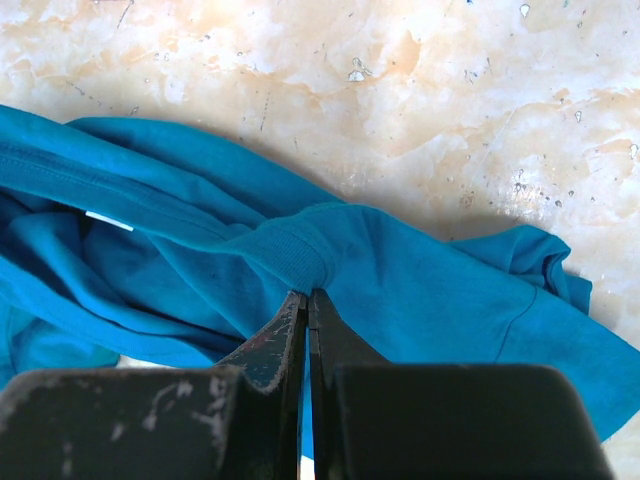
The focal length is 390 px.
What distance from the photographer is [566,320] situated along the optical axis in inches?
6.91

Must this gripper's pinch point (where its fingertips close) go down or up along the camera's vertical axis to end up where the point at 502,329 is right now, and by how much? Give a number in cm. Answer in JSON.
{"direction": "down", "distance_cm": 2.0}

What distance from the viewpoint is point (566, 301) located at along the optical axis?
0.184 meters

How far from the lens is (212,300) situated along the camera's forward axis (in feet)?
0.615

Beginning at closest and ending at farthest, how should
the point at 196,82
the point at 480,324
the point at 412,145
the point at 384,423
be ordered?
1. the point at 384,423
2. the point at 480,324
3. the point at 412,145
4. the point at 196,82

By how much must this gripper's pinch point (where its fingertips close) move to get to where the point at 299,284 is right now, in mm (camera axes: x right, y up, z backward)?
(-4, 4, -2)

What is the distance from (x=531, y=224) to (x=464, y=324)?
66 mm

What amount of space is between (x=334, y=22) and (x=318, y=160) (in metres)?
0.072

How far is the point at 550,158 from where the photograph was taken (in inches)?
7.62

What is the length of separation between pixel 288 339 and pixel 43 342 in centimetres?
19.8

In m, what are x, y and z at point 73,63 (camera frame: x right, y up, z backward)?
(-0.156, 0.114, -0.246)

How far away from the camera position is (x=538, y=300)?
0.175m

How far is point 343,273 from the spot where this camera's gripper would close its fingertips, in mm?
38

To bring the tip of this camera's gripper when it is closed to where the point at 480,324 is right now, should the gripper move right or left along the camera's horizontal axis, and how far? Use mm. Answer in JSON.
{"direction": "right", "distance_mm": 78}

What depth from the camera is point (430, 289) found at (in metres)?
0.183

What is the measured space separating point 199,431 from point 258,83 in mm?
219

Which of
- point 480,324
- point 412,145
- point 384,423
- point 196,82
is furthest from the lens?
point 196,82

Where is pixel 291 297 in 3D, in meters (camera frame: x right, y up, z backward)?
(-0.010, -0.018, -0.133)

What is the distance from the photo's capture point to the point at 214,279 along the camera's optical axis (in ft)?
0.625

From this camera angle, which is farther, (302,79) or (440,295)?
(302,79)

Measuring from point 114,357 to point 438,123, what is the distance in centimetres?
24.4

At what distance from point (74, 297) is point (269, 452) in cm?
18.4

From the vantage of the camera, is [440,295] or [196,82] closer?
[440,295]

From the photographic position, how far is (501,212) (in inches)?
8.01

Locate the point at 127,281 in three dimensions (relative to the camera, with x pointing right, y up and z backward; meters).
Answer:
(-0.097, -0.019, -0.197)

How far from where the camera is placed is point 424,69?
0.200 m

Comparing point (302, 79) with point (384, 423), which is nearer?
point (384, 423)
